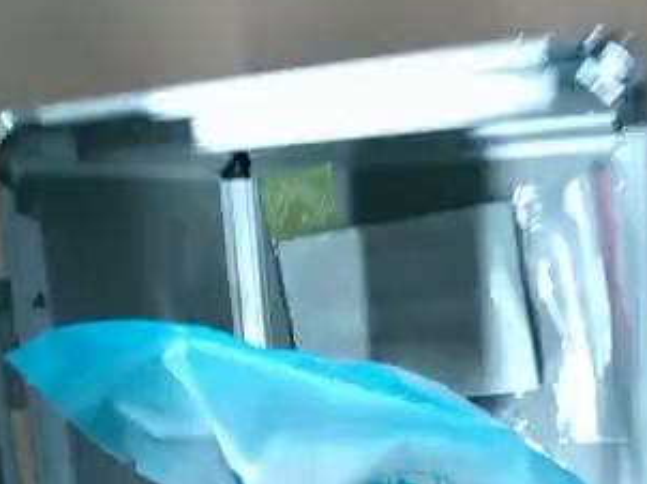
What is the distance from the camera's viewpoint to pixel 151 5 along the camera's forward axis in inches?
13.36

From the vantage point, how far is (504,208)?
0.930 feet

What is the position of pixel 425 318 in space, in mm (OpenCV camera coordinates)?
(37, 27, 294)

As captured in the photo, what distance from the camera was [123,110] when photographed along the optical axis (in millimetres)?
205

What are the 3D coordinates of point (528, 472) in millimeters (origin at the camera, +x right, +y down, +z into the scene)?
(34, 38, 133)

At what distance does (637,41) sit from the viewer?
268 mm

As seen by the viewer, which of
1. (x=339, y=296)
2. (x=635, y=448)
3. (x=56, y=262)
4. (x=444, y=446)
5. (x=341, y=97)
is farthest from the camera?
(x=339, y=296)

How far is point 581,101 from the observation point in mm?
183

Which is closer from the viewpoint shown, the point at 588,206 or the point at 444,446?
the point at 444,446

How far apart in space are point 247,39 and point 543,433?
18.1 centimetres

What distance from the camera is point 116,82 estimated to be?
13.70 inches

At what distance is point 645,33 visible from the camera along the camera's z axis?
267 mm

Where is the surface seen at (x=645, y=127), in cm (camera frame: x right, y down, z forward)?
(6.2, -2.2, 15.8)

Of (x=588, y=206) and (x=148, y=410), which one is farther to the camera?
(x=588, y=206)

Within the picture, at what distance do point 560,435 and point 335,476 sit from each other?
175 mm

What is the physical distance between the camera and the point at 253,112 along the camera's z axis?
0.645 feet

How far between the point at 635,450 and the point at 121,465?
0.154m

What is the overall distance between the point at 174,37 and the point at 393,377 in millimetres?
232

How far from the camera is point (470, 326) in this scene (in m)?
0.288

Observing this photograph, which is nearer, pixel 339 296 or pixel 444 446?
pixel 444 446

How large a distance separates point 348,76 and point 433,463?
90mm

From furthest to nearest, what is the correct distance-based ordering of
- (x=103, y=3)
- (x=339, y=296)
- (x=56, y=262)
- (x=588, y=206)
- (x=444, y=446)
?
(x=103, y=3)
(x=339, y=296)
(x=588, y=206)
(x=56, y=262)
(x=444, y=446)
